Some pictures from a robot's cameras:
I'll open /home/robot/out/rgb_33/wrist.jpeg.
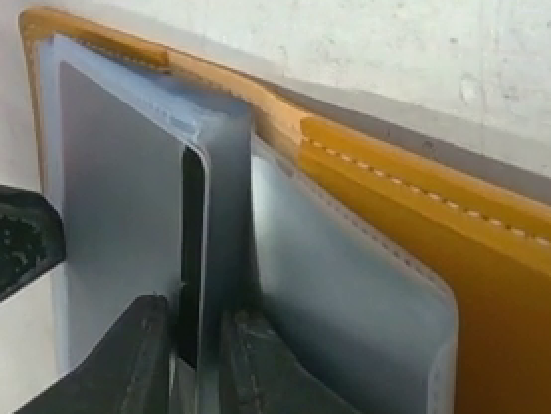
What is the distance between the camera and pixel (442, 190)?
~112 mm

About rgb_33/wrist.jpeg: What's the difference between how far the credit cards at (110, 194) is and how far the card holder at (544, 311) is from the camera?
~62 mm

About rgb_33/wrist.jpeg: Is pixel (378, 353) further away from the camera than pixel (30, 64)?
no

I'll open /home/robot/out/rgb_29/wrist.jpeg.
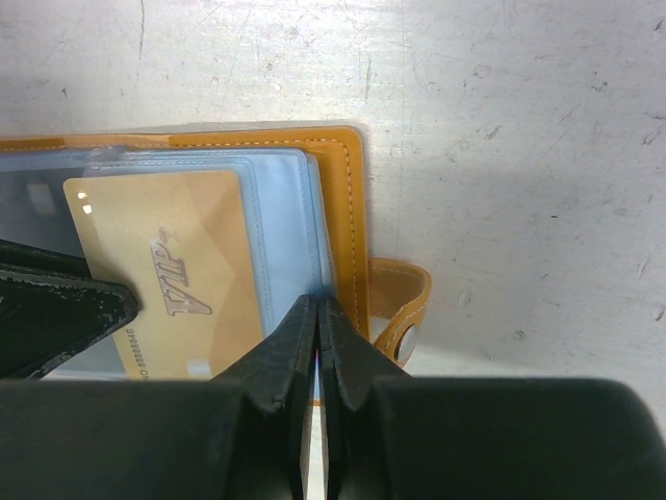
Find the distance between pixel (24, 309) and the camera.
~127 mm

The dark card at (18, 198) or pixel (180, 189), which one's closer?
pixel (180, 189)

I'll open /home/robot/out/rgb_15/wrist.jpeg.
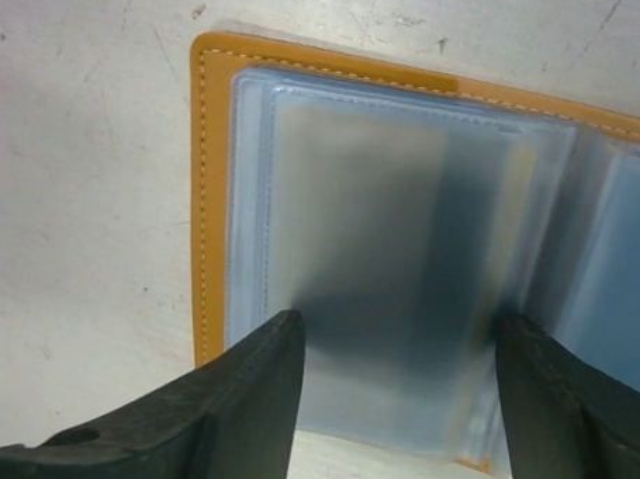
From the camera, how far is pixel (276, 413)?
~116 mm

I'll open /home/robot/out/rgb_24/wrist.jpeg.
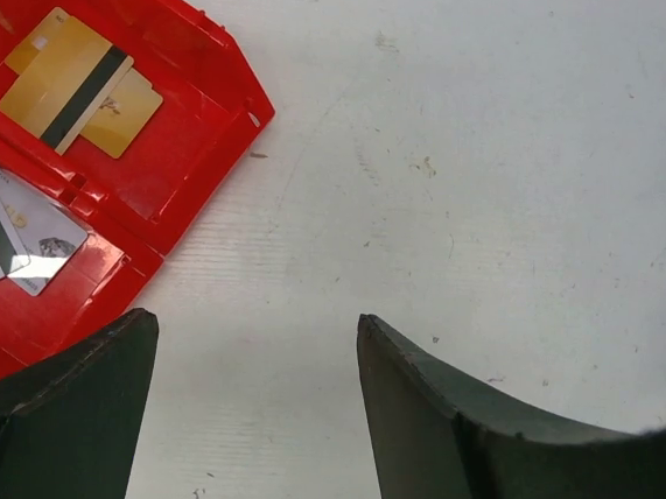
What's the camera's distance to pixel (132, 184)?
~331 mm

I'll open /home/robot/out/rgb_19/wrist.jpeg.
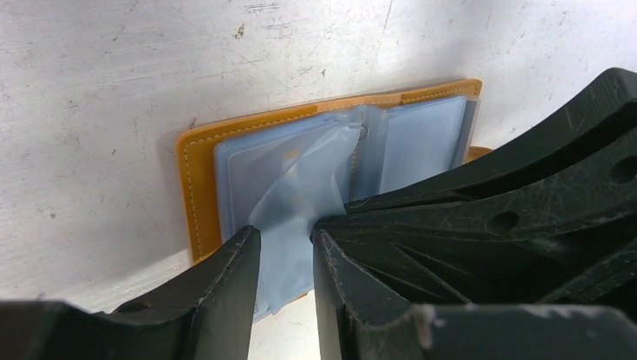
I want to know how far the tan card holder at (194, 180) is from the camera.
~132 mm

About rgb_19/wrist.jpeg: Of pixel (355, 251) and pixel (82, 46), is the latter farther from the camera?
no

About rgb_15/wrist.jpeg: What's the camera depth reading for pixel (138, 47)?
~149 mm

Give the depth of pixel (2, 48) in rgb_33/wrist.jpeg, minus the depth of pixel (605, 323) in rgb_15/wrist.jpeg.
92 mm

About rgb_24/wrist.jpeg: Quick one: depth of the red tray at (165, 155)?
~338 mm

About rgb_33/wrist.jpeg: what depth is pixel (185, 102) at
~143 mm

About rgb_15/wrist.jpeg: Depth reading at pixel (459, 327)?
~143 mm

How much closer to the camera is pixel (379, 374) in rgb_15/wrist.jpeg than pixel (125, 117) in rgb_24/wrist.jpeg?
175 mm

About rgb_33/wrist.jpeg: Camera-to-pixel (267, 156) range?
~134 mm

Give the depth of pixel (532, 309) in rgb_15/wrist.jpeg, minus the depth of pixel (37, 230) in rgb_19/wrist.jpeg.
23 mm

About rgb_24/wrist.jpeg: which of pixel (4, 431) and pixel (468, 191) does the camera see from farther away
pixel (468, 191)

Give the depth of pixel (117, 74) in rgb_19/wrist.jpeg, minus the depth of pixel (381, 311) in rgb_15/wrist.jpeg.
-40 mm

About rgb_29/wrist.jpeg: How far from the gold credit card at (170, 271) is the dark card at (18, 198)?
~66 mm

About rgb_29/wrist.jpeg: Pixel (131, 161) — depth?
~137 mm

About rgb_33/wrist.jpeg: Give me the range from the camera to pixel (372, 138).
~121 mm

